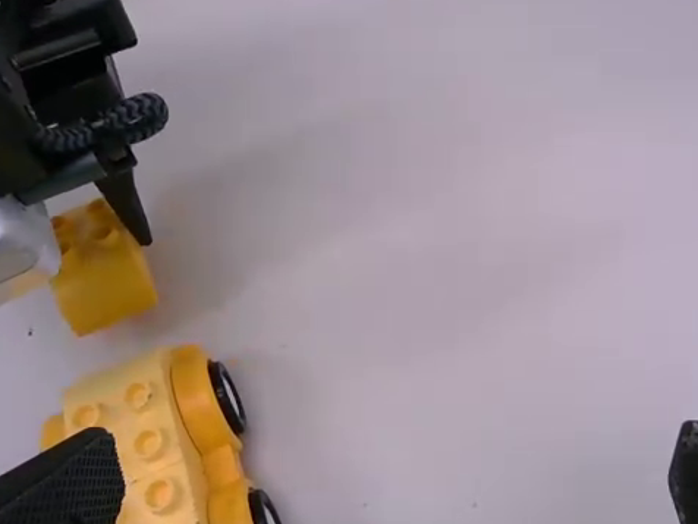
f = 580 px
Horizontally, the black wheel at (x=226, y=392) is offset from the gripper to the left.
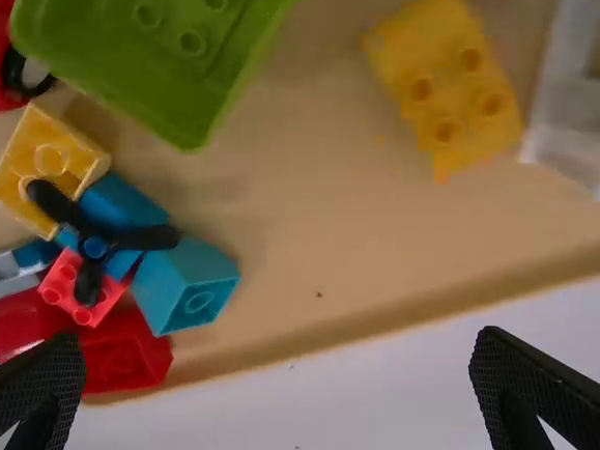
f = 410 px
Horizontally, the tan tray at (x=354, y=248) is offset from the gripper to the right.
